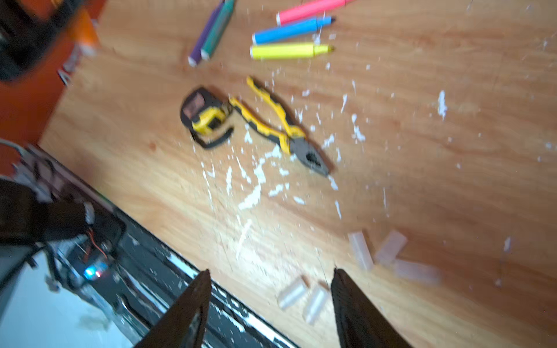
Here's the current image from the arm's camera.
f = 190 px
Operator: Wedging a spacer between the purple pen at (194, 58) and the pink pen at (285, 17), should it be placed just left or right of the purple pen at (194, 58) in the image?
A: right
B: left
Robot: A
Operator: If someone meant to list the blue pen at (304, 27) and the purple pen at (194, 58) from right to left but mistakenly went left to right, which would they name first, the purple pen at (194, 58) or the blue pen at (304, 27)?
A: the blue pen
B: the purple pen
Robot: B
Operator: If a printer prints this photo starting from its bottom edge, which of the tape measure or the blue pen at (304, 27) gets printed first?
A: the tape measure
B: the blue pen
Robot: A
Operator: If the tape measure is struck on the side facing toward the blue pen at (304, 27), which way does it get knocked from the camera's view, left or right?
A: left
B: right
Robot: A
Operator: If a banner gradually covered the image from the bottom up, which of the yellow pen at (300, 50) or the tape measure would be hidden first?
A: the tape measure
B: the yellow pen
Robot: A
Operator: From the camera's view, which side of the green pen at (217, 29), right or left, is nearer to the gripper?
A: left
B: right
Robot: B
